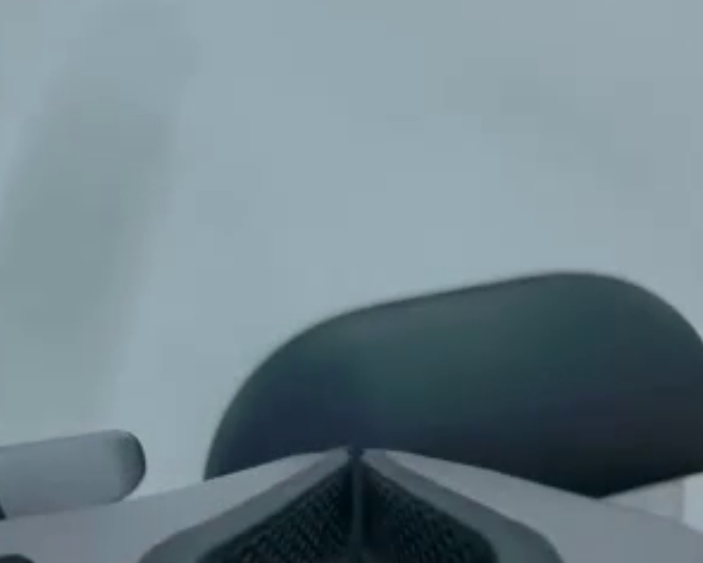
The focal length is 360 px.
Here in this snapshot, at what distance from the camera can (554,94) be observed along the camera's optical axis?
314 millimetres

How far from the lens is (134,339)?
0.301 meters

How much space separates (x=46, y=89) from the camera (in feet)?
1.120

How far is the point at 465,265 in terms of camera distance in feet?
0.979

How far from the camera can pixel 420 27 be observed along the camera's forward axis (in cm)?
32.8

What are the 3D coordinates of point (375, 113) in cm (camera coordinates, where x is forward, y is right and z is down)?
(31.7, 2.2, -15.8)

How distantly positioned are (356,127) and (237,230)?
0.144m

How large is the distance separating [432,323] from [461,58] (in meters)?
0.273

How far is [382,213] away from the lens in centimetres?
30.6

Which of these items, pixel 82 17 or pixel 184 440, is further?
pixel 82 17

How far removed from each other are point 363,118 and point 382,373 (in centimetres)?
22.9

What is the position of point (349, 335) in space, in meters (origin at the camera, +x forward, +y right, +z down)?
(0.247, -0.002, 0.037)

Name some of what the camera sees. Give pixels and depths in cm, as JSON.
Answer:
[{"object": "black backrest", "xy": [501, 373], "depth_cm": 23.3}]

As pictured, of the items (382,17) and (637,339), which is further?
(382,17)

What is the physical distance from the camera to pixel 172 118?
0.326m

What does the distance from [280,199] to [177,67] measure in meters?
0.204

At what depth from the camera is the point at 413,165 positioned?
0.310 metres

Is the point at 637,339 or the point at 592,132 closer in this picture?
the point at 637,339
